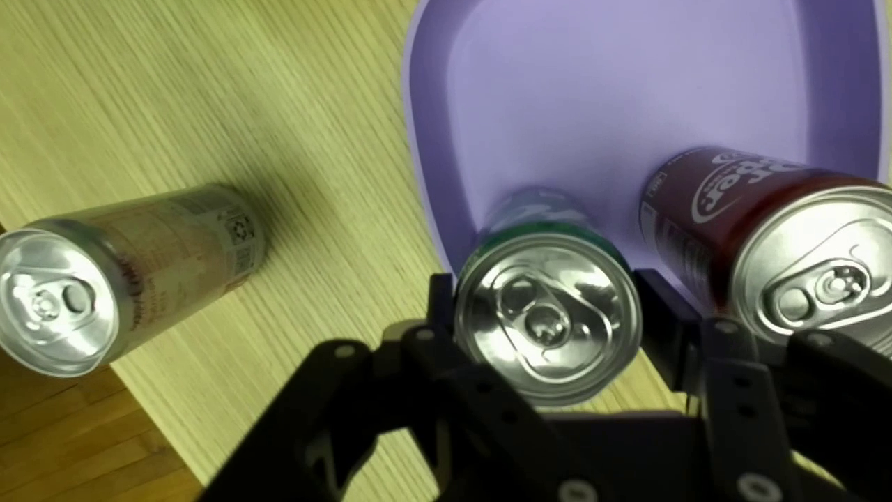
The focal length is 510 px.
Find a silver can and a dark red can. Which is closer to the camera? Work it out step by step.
Silver can: pixel (157, 268), depth ≈ 18.9 cm
Dark red can: pixel (773, 244), depth ≈ 13.8 cm
Comparison: 13.8 < 18.9
Closer to the camera: dark red can
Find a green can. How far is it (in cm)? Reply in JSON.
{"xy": [548, 321], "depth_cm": 15.4}
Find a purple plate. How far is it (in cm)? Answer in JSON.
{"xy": [613, 90], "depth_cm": 23.1}
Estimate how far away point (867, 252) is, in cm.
13.3
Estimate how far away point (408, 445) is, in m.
0.292
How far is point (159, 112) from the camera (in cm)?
26.5
